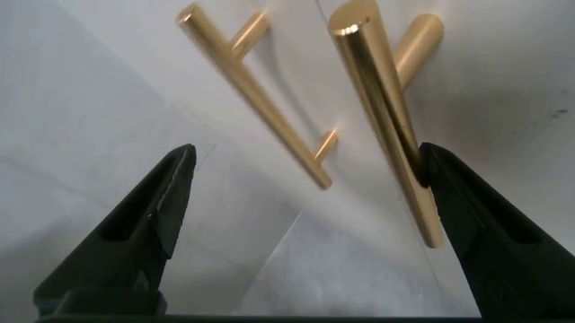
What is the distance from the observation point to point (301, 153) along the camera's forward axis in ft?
0.61
